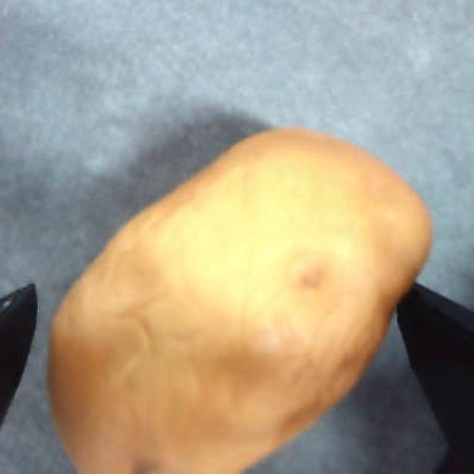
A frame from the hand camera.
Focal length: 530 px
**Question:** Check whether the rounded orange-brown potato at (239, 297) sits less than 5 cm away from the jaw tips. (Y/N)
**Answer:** Y

